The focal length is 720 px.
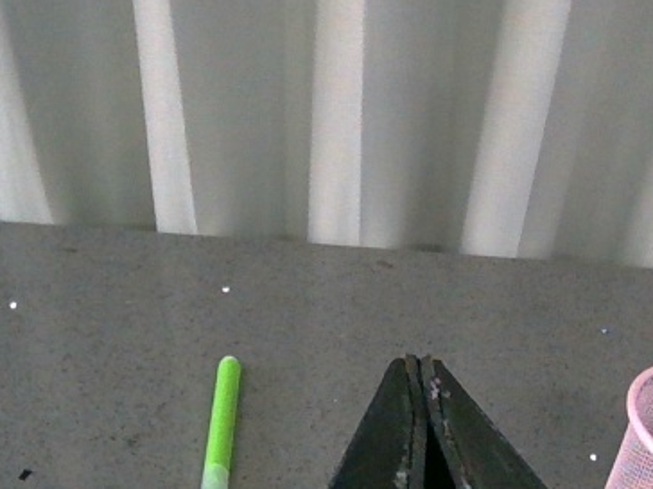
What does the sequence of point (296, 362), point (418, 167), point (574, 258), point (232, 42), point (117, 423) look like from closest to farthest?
point (117, 423) < point (296, 362) < point (232, 42) < point (418, 167) < point (574, 258)

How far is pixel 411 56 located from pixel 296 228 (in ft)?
0.700

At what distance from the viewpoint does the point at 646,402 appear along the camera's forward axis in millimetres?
383

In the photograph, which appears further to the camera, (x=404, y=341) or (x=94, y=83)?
(x=94, y=83)

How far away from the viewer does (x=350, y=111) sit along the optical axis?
58.5 cm

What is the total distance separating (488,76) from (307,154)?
173mm

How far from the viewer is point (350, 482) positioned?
0.073m

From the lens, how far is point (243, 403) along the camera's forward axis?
0.486 meters

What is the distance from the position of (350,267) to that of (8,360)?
284 mm

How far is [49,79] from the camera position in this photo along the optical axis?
616 mm

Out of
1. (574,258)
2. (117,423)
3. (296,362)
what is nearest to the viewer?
(117,423)

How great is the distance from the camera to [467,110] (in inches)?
24.38

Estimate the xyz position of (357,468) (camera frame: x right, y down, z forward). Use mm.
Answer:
(3, 23, 75)

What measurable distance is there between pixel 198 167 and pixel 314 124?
108 mm

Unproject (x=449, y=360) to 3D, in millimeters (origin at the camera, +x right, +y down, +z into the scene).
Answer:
(92, 87, 534)

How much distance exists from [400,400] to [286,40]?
1.810 ft

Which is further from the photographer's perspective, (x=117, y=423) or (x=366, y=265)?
(x=366, y=265)

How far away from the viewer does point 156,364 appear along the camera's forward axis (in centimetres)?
51.7

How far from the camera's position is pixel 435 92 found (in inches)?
23.65

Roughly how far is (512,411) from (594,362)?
9.2cm

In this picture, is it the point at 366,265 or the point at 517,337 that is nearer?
the point at 517,337

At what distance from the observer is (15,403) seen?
47.9cm

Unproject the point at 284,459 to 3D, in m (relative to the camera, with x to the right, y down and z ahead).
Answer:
(-0.026, 0.133, 0.446)
